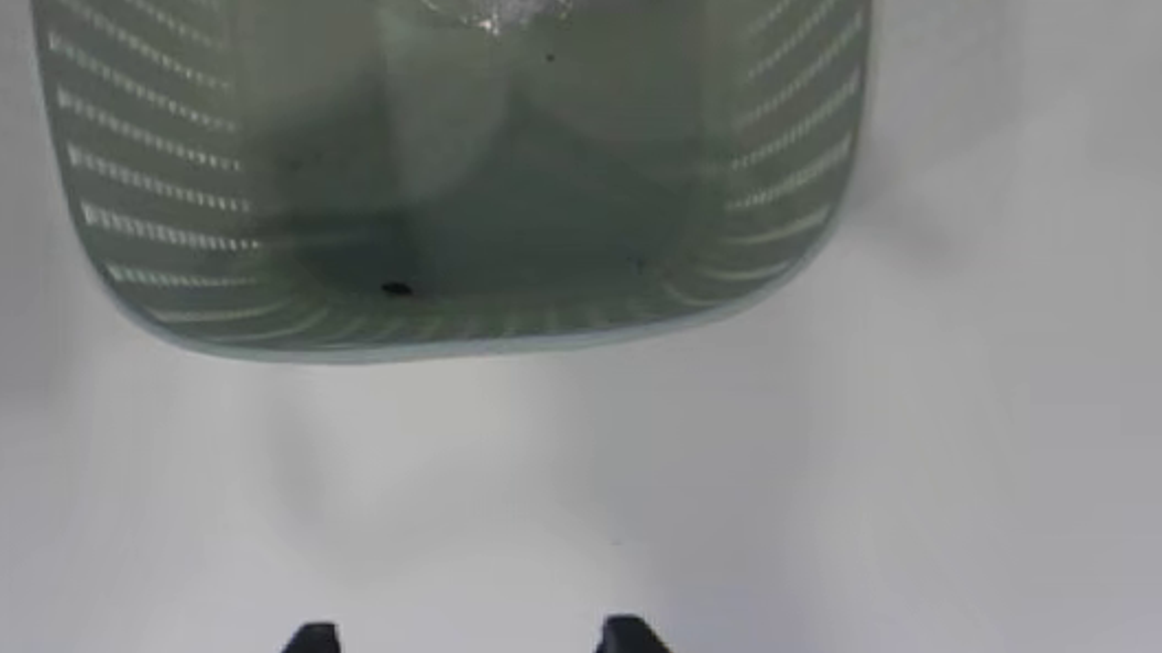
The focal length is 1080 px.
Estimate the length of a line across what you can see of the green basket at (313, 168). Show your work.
Actual size ~ 14.7 cm
Edges: (56, 148), (854, 148)
Apparent size = 854 - 56 = 798 px
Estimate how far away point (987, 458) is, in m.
0.273
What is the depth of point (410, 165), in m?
0.287
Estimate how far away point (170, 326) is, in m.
0.202
